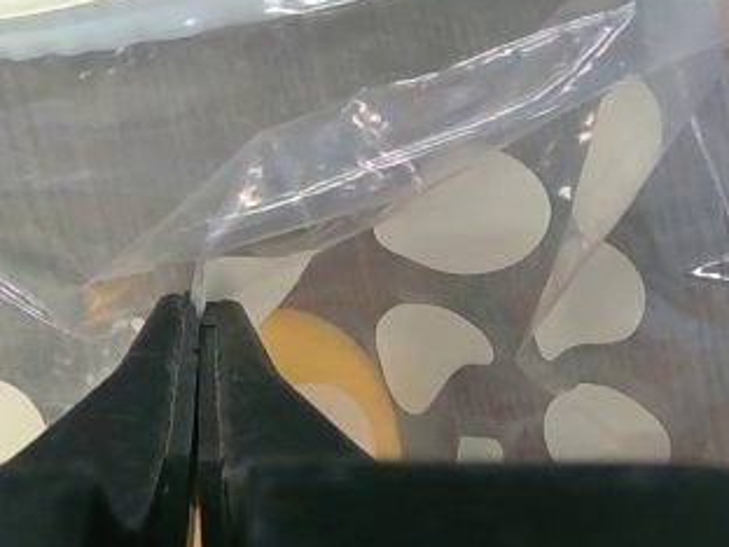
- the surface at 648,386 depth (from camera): 22.3 cm.
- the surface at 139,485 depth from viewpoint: 7.4 cm.
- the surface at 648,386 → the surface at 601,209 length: 4.3 cm.
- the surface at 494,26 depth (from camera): 20.5 cm.
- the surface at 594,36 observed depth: 20.6 cm.
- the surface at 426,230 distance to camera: 21.2 cm.
